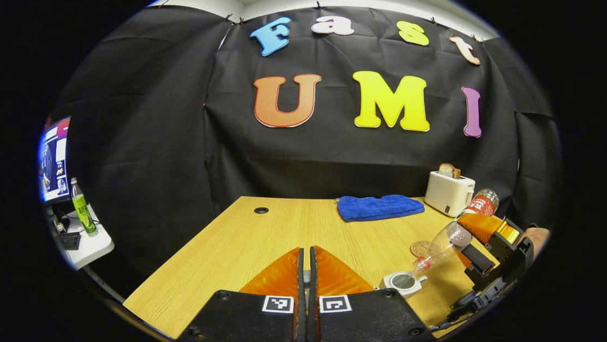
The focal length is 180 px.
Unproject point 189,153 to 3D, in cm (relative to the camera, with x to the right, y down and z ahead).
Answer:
(-51.2, -9.2, 67.0)

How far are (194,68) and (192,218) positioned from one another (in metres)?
0.819

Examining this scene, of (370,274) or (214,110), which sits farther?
(214,110)

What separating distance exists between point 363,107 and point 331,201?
472 millimetres

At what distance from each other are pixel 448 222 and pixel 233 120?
1.001 meters

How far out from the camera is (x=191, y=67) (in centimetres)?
55.9

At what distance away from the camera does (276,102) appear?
717 millimetres

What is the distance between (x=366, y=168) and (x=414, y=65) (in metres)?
0.648

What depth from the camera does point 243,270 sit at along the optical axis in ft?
0.942

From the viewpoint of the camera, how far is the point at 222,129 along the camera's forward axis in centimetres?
74.1

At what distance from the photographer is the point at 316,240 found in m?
0.431

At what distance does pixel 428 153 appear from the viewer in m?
0.631

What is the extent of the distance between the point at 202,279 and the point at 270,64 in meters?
0.949

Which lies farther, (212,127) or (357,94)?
(212,127)

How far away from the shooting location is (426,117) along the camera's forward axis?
60.6 centimetres

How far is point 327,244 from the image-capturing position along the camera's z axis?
0.411 metres

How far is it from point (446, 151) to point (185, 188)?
121.1 centimetres

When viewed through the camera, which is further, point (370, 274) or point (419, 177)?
point (419, 177)

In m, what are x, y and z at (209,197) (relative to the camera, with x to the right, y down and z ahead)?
(-0.466, 0.144, 0.773)

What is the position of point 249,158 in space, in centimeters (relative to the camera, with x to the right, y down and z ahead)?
(-23.9, -6.5, 75.2)

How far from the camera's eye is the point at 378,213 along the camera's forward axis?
0.543 meters
